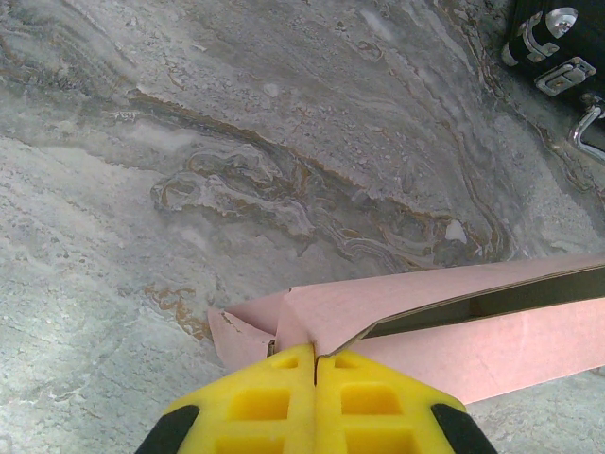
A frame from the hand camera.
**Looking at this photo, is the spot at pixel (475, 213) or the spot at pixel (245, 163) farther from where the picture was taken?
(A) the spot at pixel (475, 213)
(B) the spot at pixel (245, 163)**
(A) the spot at pixel (475, 213)

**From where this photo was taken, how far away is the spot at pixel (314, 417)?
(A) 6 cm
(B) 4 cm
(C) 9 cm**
(A) 6 cm

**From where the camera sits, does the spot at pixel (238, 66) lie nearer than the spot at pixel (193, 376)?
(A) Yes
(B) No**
(B) No

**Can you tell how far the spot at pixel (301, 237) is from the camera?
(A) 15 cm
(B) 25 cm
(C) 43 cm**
(B) 25 cm

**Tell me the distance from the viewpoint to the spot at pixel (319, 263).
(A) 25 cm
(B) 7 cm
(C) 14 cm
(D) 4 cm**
(A) 25 cm

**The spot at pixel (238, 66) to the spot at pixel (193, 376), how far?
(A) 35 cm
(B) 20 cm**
(B) 20 cm

